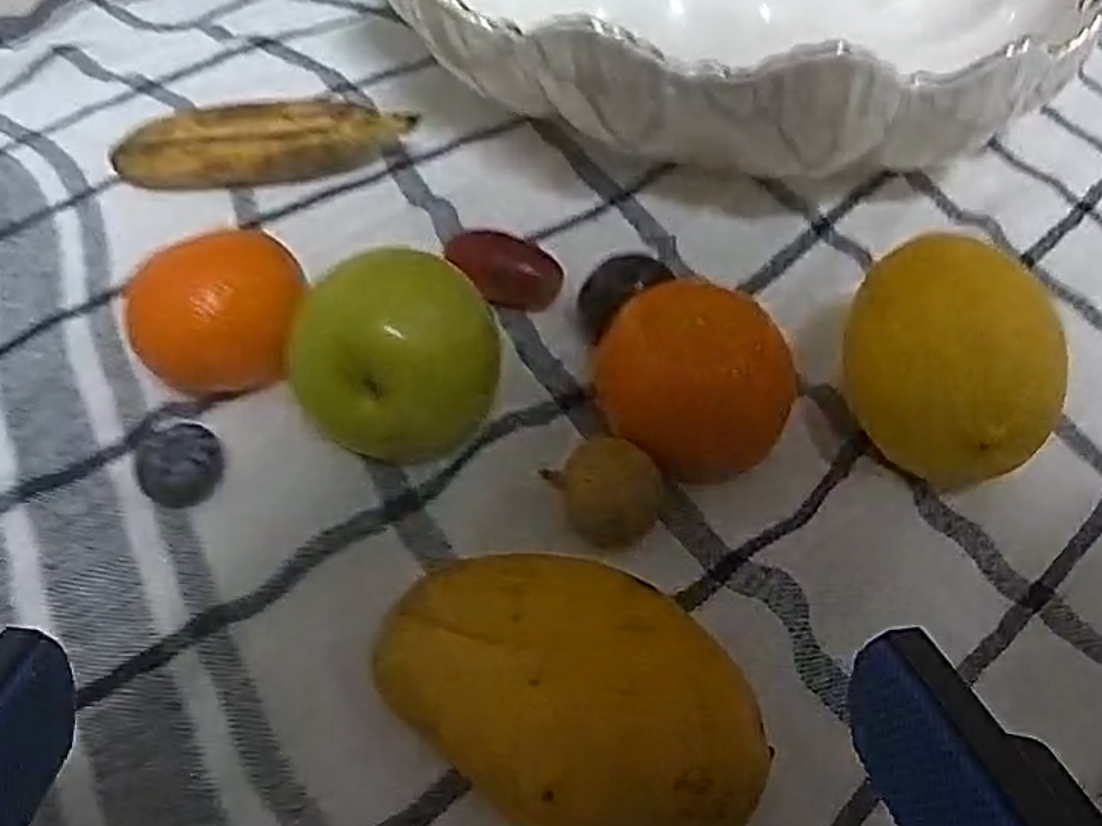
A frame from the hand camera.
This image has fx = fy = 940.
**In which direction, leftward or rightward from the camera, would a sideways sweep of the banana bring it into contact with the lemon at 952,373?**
Rightward

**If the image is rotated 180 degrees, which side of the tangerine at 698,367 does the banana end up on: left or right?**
Right

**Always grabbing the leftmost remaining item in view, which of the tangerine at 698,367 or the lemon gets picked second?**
The lemon

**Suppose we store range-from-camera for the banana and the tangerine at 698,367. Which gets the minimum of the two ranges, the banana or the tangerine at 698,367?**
The tangerine

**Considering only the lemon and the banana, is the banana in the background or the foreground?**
The background

